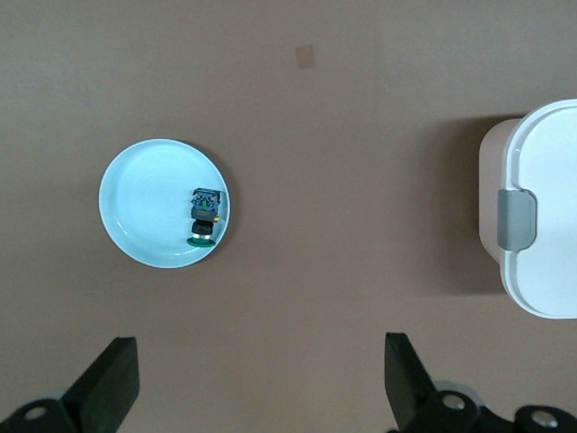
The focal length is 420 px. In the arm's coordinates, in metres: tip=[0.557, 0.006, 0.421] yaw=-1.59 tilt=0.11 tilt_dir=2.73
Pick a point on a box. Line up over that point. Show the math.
Box: at (567, 212)
Going straight down, the gripper lands at: (295, 170)
Offset right in the picture ≈ 0.285 m
Offset up in the picture ≈ -0.023 m
Picture right, in the arm's axes = (cos(yaw), sin(yaw)) = (cos(-1.59), sin(-1.59)) = (-0.019, -1.000)
Picture up, in the arm's axes = (-sin(yaw), cos(yaw)) = (1.000, -0.019)
Move = offset right × picture right + offset up × picture up = 0.285 × (-0.019, -1.000) + (-0.023) × (1.000, -0.019) = (-0.028, -0.285) m
Goal = tip + move = (0.557, 0.006) + (-0.028, -0.285) = (0.529, -0.279) m
Length of the move = √((-0.028)² + (-0.285)²) = 0.286 m
Already lined up (within 0.02 m)? 0.286 ≥ 0.02, so no
